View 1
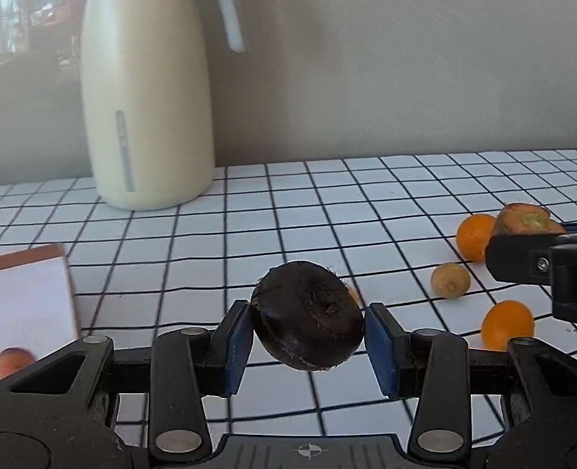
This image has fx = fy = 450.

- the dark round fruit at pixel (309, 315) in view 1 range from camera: 14 centimeters
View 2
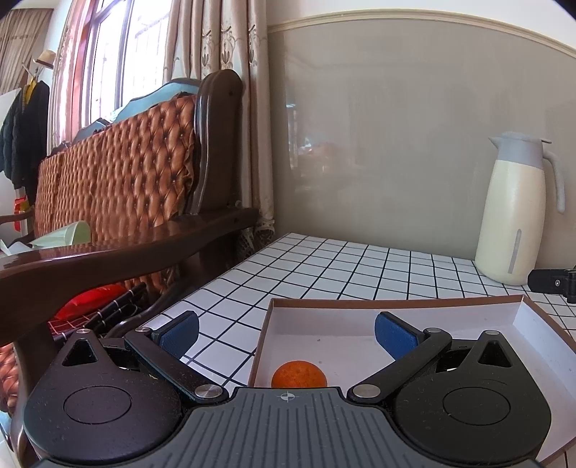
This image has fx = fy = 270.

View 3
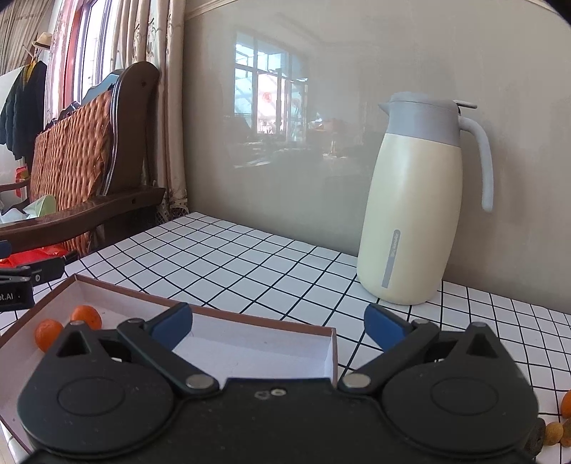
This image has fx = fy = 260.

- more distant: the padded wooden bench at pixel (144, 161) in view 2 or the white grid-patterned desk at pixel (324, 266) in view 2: the padded wooden bench
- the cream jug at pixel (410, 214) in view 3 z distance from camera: 28 centimeters
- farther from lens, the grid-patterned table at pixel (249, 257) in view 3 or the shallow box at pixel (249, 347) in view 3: the grid-patterned table
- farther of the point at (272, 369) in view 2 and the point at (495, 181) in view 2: the point at (495, 181) in view 2
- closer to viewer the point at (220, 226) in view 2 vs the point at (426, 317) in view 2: the point at (426, 317) in view 2
